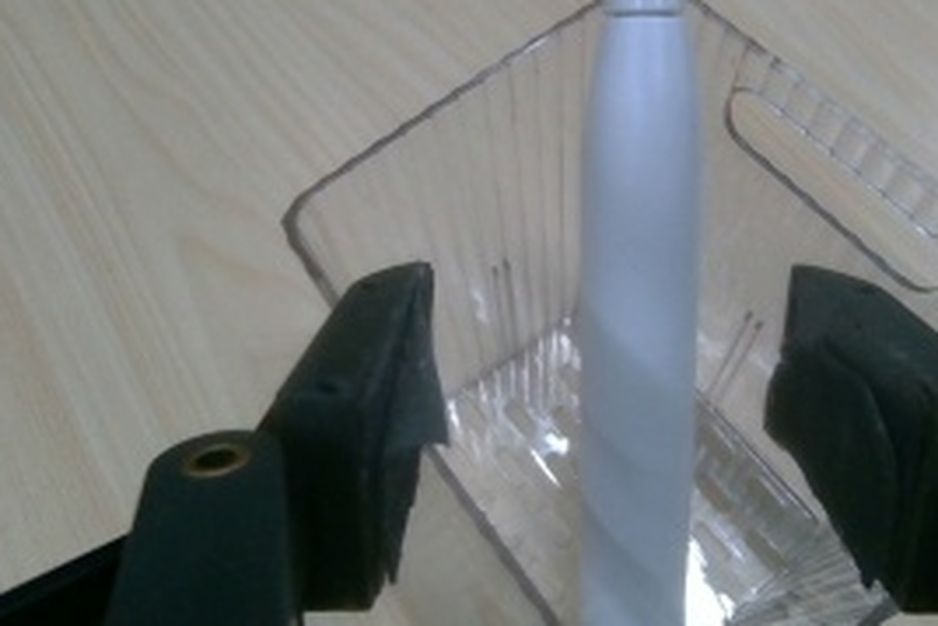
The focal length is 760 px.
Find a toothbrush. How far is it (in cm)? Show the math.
Position in the image: (638, 285)
Edge pixels: (583, 267), (699, 270)
Span in pixels = √((699 − 583)² + (270 − 267)²) = 116 px
Real span ≈ 2.3 cm
Depth = focal length × real span ÷ span in pixels = 760 × 2.3 ÷ 116 = 15.1 cm
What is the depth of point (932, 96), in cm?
29.7
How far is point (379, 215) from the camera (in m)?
0.156
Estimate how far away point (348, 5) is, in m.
0.322
